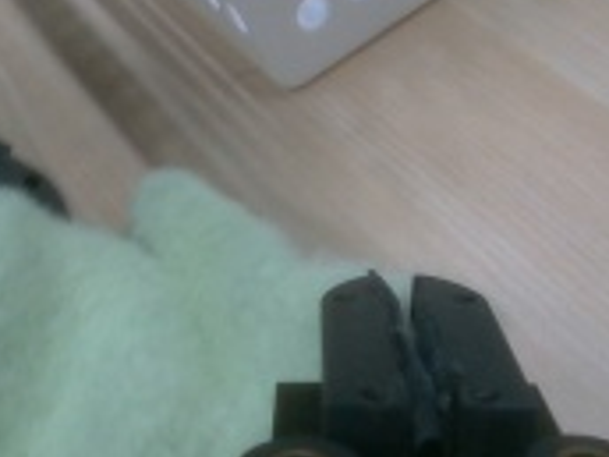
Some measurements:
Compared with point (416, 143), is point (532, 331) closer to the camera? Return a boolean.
True
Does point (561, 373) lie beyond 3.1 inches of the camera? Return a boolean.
True
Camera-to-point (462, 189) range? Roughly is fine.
About 7 inches
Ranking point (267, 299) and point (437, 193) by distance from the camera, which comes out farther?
Point (437, 193)
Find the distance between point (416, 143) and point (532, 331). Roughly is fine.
About 2 inches
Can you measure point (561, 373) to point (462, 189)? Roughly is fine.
About 2 inches
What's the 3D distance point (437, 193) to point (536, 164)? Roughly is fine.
About 1 inch
